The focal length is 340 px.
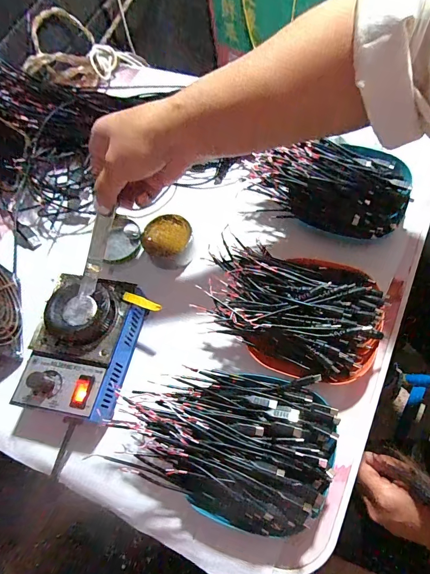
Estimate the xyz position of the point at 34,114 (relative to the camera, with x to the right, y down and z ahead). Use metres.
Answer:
(-0.234, -0.218, 0.551)

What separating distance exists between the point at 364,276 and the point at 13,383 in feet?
1.366

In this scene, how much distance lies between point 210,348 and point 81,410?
145mm

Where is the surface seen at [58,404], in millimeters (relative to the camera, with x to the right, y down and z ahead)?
(-152, 121, 343)

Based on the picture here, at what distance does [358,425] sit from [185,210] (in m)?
0.373

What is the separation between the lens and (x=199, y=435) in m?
0.285

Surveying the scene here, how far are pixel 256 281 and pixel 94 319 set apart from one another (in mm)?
173

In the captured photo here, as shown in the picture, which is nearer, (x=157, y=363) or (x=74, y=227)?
(x=157, y=363)

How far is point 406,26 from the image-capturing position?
0.262 m

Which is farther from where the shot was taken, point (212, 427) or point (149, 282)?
point (149, 282)

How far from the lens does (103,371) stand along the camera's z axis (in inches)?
13.89

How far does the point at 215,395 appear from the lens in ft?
1.035

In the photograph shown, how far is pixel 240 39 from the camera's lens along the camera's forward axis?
1.006 metres

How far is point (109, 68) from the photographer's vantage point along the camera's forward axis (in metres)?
0.645

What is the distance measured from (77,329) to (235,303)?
16.2cm

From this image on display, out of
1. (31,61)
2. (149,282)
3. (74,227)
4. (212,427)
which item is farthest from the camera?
(31,61)

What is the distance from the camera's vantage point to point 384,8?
0.271 m

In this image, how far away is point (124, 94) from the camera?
1.960 feet

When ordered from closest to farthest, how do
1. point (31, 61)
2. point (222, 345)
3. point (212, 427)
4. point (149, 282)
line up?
1. point (212, 427)
2. point (222, 345)
3. point (149, 282)
4. point (31, 61)

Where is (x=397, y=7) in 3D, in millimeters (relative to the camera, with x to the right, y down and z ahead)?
(131, -191, 268)

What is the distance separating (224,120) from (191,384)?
23.6cm

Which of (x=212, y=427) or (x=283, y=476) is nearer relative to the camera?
(x=283, y=476)

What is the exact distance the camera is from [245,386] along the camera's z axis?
319mm
